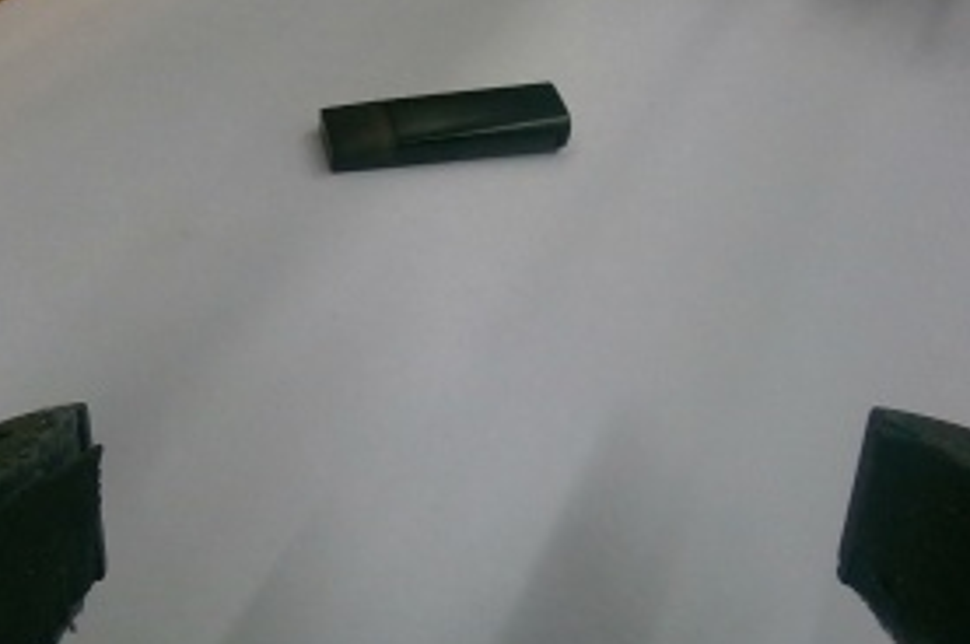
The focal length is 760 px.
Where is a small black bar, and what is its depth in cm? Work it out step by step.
Location: (509, 120)
Edges: (323, 138), (568, 116)
Apparent size = sqrt((568 - 323)^2 + (138 - 116)^2) = 246 px
Physical size: about 6.1 cm
Depth = focal length * physical size / apparent size = 760 * 6.1 / 246 = 18.8 cm
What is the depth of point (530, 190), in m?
0.187
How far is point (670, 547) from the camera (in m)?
0.140
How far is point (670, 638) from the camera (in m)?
0.131
